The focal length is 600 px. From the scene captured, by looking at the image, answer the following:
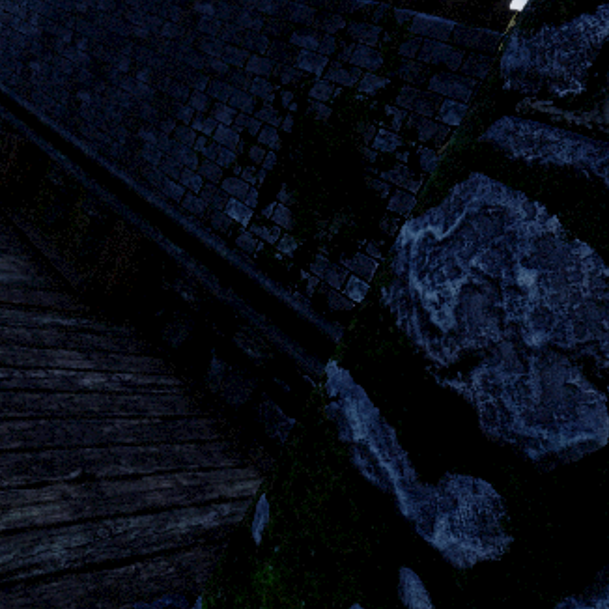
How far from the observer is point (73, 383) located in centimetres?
496

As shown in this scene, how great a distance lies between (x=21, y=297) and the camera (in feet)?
18.9

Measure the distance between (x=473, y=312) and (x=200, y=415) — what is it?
4.02m

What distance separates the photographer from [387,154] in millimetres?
4703

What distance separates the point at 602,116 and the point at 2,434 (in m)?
3.89

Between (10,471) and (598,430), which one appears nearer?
(598,430)

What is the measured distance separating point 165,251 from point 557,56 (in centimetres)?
470

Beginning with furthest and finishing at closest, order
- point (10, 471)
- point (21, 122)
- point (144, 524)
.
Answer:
point (21, 122), point (144, 524), point (10, 471)

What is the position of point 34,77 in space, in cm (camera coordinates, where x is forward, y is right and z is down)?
(775, -385, -324)

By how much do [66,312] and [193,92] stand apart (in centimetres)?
268

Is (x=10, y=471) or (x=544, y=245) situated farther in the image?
(x=10, y=471)

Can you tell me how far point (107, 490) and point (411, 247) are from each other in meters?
2.87

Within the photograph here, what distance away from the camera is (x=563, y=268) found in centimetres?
193

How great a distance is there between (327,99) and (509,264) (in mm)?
3446

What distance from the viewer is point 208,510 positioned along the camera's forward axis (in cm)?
448

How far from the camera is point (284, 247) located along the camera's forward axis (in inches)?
204

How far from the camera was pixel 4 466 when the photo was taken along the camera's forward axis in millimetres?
3733

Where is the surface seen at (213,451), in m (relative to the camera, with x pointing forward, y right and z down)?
(5.22, -0.81, 1.22)

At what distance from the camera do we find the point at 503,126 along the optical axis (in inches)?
83.1

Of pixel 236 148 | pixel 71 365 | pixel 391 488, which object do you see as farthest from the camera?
pixel 236 148

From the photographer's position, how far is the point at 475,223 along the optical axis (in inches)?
82.9

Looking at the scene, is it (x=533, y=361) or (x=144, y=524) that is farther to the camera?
(x=144, y=524)

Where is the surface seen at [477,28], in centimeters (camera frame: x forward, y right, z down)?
(438, 124, -204)
